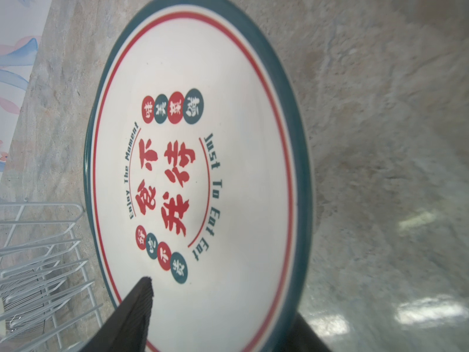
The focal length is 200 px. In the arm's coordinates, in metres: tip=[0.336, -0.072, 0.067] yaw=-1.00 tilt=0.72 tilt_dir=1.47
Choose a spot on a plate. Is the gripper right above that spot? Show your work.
Plate: pixel (198, 172)
Going straight down, the gripper lands at: (217, 276)
Gap right in the image ≈ -0.017 m
Gap up in the image ≈ 0.051 m
Image right, in the arm's axes = (cos(yaw), sin(yaw)) = (cos(-1.00), sin(-1.00)) = (0.540, -0.841)
Image up, in the arm's axes = (-sin(yaw), cos(yaw)) = (0.841, 0.540)
Move = gap right × image right + gap up × image up = -0.017 × (0.540, -0.841) + 0.051 × (0.841, 0.540) = (0.034, 0.042) m
Target = tip + move = (0.336, -0.072) + (0.034, 0.042) = (0.370, -0.030) m
Distance to move = √(0.034² + 0.042²) = 0.054 m
Lined up (within 0.02 m)? 0.054 ≥ 0.02, so no
